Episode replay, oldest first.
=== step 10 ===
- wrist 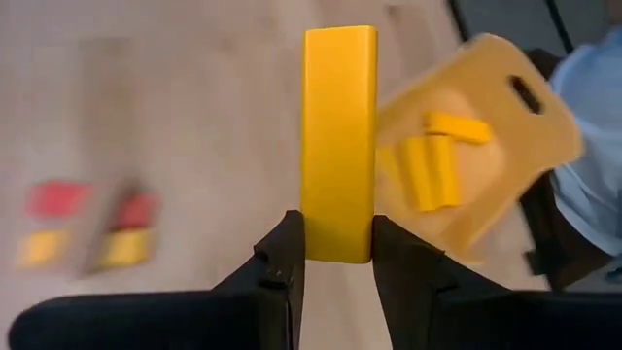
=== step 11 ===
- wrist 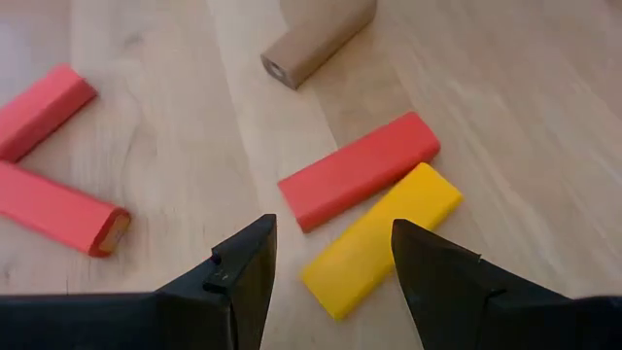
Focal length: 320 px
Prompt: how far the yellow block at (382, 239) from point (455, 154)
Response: Looks like 64 millimeters.

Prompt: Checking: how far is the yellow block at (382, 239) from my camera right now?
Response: About 128 millimeters from the camera.

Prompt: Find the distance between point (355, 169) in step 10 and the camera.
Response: It's about 96 millimeters away.

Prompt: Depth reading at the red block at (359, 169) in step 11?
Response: Estimated at 142 millimeters.

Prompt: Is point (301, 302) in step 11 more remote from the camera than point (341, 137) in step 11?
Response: No

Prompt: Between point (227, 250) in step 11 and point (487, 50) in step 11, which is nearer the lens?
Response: Looks like point (227, 250) in step 11.

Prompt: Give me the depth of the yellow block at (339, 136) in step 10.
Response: Depth: 97 millimeters.

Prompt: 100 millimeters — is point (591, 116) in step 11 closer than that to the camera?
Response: No

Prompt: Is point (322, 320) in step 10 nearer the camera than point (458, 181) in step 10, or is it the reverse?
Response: Point (322, 320) in step 10 is nearer the lens.

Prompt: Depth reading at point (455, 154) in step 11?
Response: 157 millimeters.

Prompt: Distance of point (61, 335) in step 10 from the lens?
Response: 35 millimeters, roughly.

